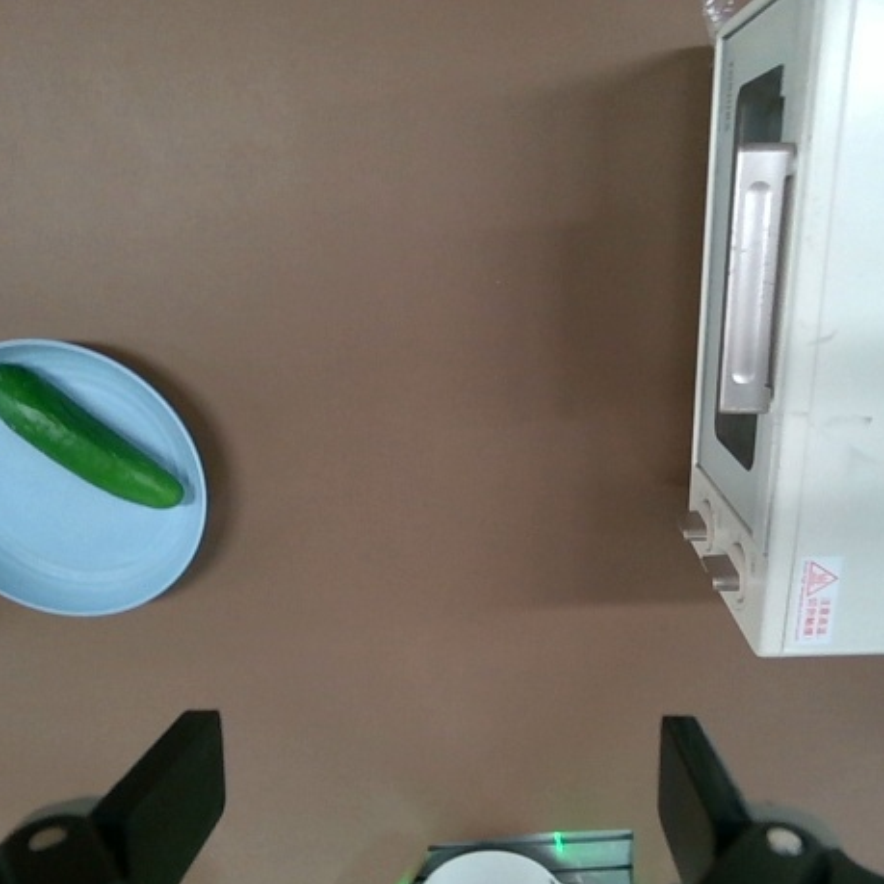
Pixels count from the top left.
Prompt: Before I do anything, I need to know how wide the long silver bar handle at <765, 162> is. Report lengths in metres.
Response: 0.025

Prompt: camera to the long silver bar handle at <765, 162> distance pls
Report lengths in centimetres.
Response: 35.5

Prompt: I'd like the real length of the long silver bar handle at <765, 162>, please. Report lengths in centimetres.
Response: 13.3

